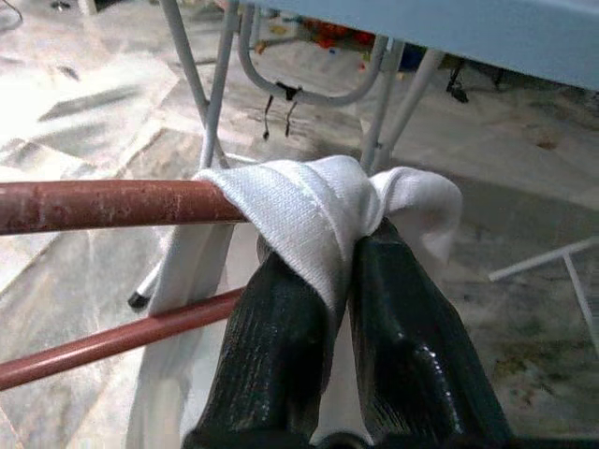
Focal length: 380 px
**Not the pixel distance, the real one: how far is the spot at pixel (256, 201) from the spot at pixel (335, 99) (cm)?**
75.5 cm

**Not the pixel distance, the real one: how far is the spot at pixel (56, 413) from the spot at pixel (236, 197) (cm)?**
84.8 cm

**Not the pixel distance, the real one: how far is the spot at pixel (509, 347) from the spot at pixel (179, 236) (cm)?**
102.9 cm

